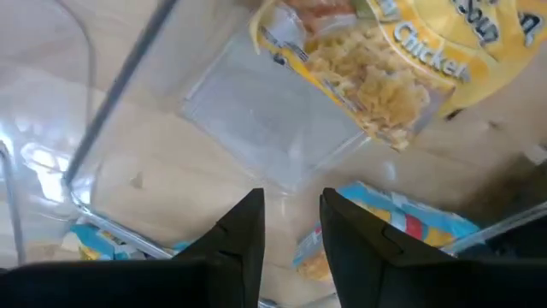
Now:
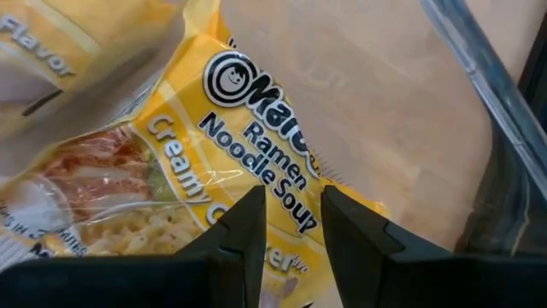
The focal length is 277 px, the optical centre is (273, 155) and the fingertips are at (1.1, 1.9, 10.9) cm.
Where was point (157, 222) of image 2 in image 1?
[356, 37]
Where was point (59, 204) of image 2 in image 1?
[296, 22]
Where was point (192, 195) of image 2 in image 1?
[387, 14]
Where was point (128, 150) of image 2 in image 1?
out of view
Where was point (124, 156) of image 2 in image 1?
out of view
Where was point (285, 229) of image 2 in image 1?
[463, 43]
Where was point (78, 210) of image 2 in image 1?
[308, 27]
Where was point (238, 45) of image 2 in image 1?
out of view
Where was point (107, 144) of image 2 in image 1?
out of view
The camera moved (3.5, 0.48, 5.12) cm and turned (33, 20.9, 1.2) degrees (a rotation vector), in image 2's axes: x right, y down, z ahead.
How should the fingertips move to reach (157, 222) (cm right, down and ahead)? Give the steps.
Match in image 1: (356, 37)
Lens distortion: small
Without the rotation = (356, 37) rotated by (-33, -20.9, -1.2) degrees = (247, 206)
Parallax in x = 247 - 157 = 90 px
Pixels from centre = 247 - 273 = -26 px
Depth = (focal length * move right - pixels from centre * move ahead) / parallax = (277 * 3.5 - (-26) * 5.12) / 90 = (969.5 - (-133.12)) / 90 = 1102.62 / 90 = 12.3 cm
Right of the camera = (x - centre x) * depth / focal length = (157 - 273) * 12.3 / 277 = -5.2 cm
Down from the camera = (y - centre y) * depth / focal length = (222 - 155) * 12.3 / 277 = 3.0 cm
From the fingertips = (right, down, depth) - fingertips = (-5.2, 3.0, 12.3) - (1.1, 1.9, 10.9) = (-6.3, 1.1, 1.4) cm
Between the fingers? no
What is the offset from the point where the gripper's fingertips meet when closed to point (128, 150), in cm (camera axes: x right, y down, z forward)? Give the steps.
Match in image 1: out of view, so can't triangulate
Depth by eye: about 11.6 cm
Right of the camera = (x - centre x) * depth / focal length = (128 - 273) * 11.6 / 277 = -6.1 cm
Down from the camera = (y - centre y) * depth / focal length = (150 - 155) * 11.6 / 277 = -0.2 cm
From the fingertips = (right, down, depth) - fingertips = (-6.1, -0.2, 11.6) - (1.1, 1.9, 10.9) = (-7.2, -2.1, 0.7) cm
Between the fingers? no
